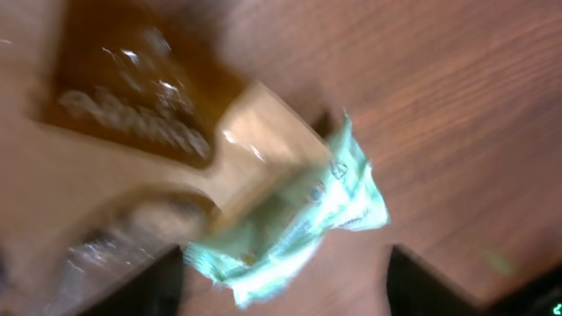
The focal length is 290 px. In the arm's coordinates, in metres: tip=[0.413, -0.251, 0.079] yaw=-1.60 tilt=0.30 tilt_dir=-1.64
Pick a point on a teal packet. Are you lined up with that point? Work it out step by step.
Teal packet: pixel (299, 220)
Spot straight below the gripper: (238, 155)
Offset right in the picture ≈ 0.018 m
Offset up in the picture ≈ -0.009 m
Picture right, in the arm's axes = (cos(yaw), sin(yaw)) = (cos(-1.60), sin(-1.60)) = (-0.029, -1.000)
Picture up, in the arm's axes = (-sin(yaw), cos(yaw)) = (1.000, -0.029)
Move = offset right × picture right + offset up × picture up = 0.018 × (-0.029, -1.000) + (-0.009) × (1.000, -0.029) = (-0.010, -0.018) m
Target = tip + move = (0.413, -0.251) + (-0.010, -0.018) = (0.403, -0.269) m
Distance to move = √((-0.010)² + (-0.018)²) = 0.021 m
Lined up (within 0.02 m)? 0.021 ≥ 0.02, so no
